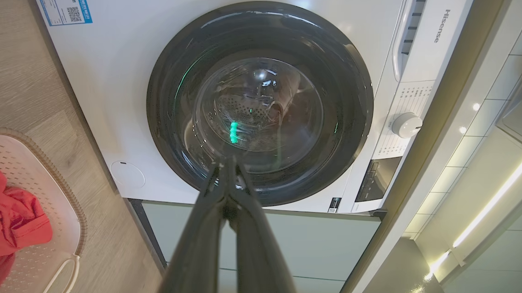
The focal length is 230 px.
Q: What width must the gripper clear to close on the white knob in m?
A: I'd estimate 0.052 m.
Q: distance camera the white knob
Give it in m.
A: 0.460 m.
Q: Depth check: which is nearer the camera, the washing machine or the laundry basket?
A: The laundry basket is the nearer one.
Q: distance the white knob @ (406, 127) and the laundry basket @ (3, 149)
Give it in m.
A: They're about 0.729 m apart.
